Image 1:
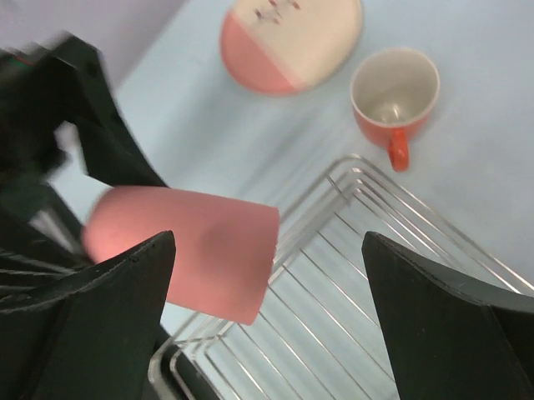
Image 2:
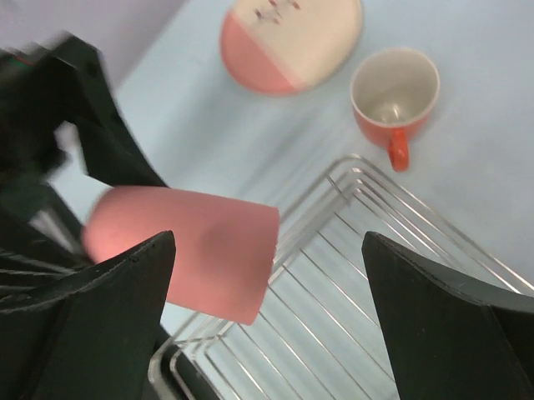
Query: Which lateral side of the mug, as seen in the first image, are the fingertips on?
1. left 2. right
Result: 1
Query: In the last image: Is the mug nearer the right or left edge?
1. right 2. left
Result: 1
